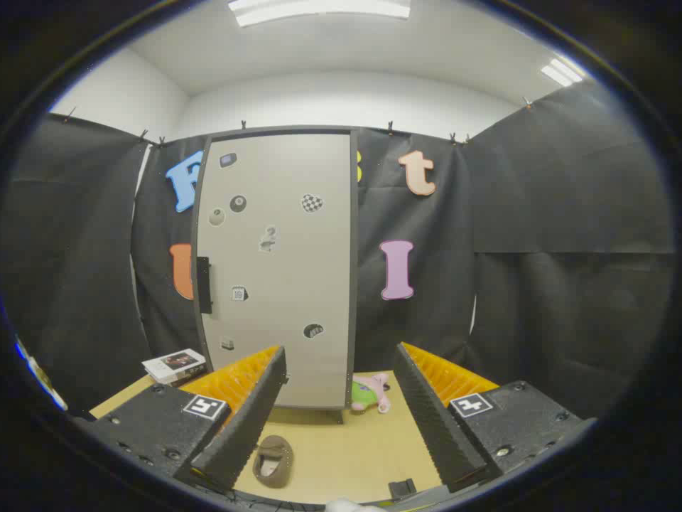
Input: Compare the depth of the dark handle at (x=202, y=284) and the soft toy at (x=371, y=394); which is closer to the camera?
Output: the dark handle
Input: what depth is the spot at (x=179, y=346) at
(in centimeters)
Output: ~106.7 centimeters
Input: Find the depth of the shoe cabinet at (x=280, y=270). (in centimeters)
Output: ~55.0 centimeters
